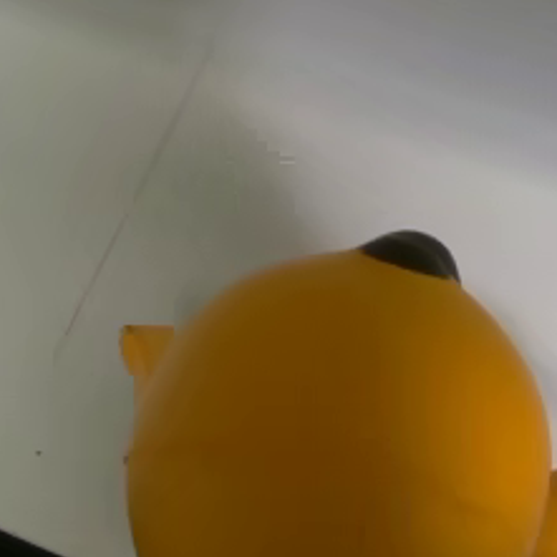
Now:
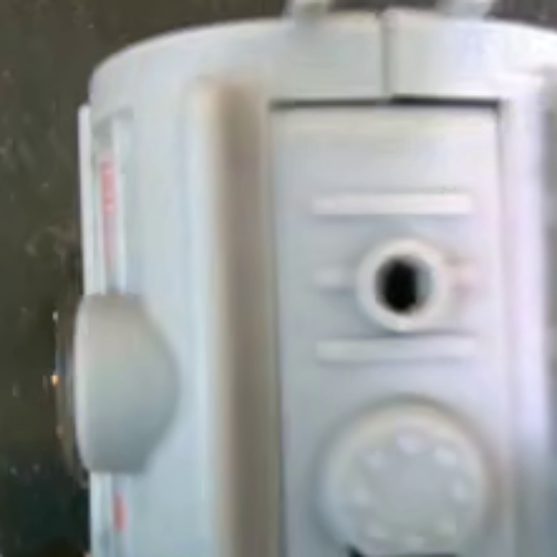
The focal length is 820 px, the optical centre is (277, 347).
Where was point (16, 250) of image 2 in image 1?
out of view
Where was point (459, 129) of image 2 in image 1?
out of view
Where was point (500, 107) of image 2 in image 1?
out of view
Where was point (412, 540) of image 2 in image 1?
out of view
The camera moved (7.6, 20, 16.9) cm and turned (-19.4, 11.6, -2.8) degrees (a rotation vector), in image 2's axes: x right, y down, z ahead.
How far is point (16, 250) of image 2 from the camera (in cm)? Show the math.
Same point in image 1: out of view, so can't triangulate
Depth: about 12.3 cm
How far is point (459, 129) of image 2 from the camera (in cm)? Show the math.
Same point in image 1: out of view, so can't triangulate
Depth: about 6.8 cm
